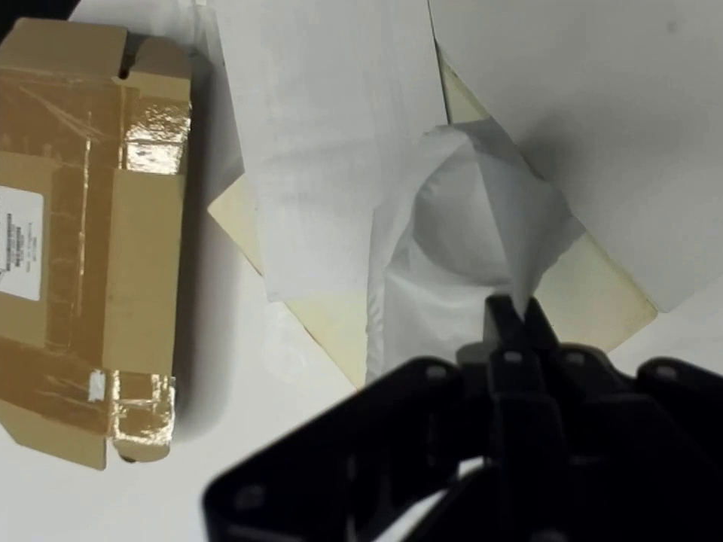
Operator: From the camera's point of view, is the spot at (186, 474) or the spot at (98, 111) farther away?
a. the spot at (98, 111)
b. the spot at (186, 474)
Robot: b
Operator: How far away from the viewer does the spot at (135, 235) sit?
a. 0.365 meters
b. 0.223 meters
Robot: a
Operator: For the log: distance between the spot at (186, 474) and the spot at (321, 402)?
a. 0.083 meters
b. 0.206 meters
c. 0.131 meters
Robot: c
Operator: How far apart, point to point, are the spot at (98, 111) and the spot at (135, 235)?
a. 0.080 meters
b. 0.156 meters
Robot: a
